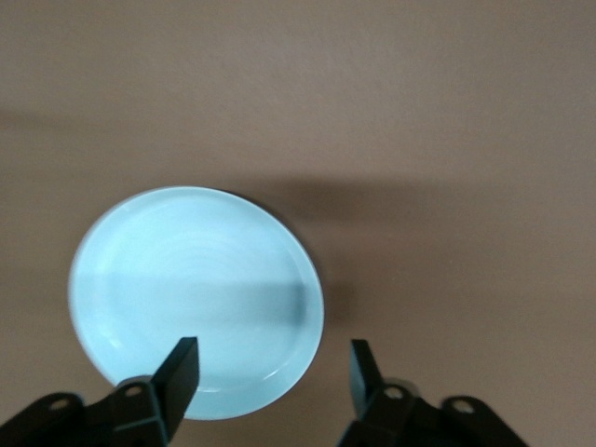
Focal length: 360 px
Relative to the camera, pixel column 63, row 84 sits at a depth of 24.6 cm.
In this image, the depth of pixel column 471, row 168 is roughly 24.8 cm.
Going straight from pixel column 471, row 168 to pixel column 205, row 130 covers 18.6 cm.
The distance from the camera to pixel column 205, row 130 is 25.0 cm.
The range from the camera to pixel column 244, row 330 is 28.3 cm.
The camera depth at pixel column 38, row 43 is 24.1 cm.
The image puts pixel column 187, row 208 at a depth of 26.1 cm.
